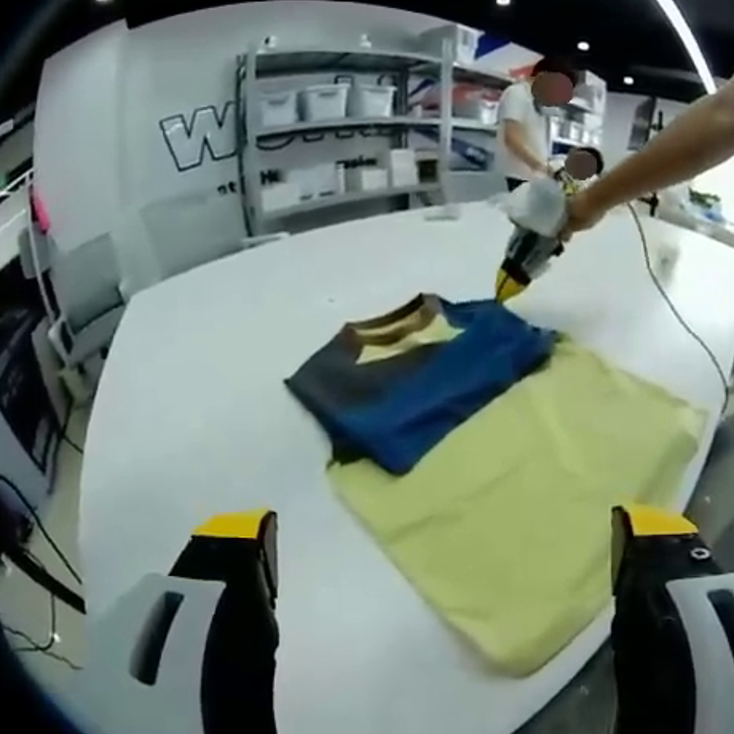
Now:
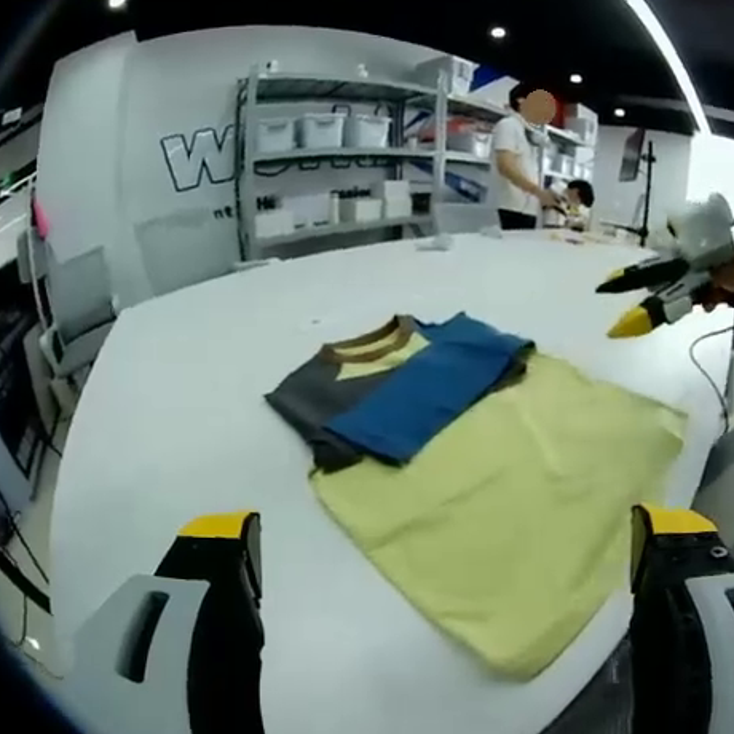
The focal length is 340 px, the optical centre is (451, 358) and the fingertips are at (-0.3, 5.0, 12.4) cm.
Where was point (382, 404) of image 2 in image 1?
[401, 391]
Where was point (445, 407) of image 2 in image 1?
[465, 397]
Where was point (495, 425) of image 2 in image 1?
[514, 418]
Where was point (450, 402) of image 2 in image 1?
[470, 392]
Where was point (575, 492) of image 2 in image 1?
[585, 489]
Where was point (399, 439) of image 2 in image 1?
[418, 432]
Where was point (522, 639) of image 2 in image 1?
[523, 637]
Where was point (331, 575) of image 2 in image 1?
[349, 568]
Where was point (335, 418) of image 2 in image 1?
[355, 408]
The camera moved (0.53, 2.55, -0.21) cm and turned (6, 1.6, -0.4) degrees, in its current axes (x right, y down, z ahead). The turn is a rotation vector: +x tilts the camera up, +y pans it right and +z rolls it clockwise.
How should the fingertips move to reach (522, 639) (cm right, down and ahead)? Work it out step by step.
In image 1: (523, 637)
Lens distortion: too large to triangulate
Estimated depth ≈ 15.2 cm
Right of the camera ≈ 4.3 cm
Down from the camera ≈ 17.2 cm
Offset = (right, down, depth) - fingertips = (4.3, 17.2, 15.2) - (-0.3, 5.0, 12.4) = (4.6, 12.2, 2.8) cm
Between the fingers? no
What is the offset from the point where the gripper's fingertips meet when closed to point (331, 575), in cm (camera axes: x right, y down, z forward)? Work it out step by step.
In image 1: (349, 568)
Lens distortion: large, but it has little effect on this depth
With the camera's turn undone = (349, 568) rotated by (-6, -1.6, 0.4) degrees = (329, 622)
Parallax in y = 622 - 575 = 47 px
Pixels from centre = 622 - 358 = 264 px
Depth = (focal length × move down - pixels from centre × move ahead) / parallax = (340 × 2.55 - 264 × (-0.21)) / 47 = (867 - (-55.44)) / 47 = 922.44 / 47 = 19.6 cm
Right of the camera ≈ -8.6 cm
Down from the camera ≈ 15.5 cm
Offset = (right, down, depth) - fingertips = (-8.6, 15.5, 19.6) - (-0.3, 5.0, 12.4) = (-8.3, 10.5, 7.2) cm
Between the fingers? no
